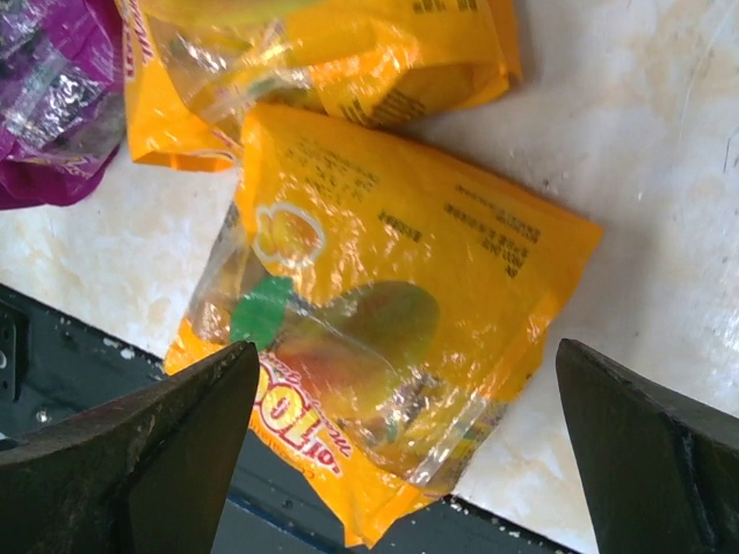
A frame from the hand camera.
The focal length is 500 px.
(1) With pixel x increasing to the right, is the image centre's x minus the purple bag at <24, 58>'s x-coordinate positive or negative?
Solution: positive
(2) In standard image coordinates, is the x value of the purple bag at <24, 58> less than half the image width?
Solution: yes
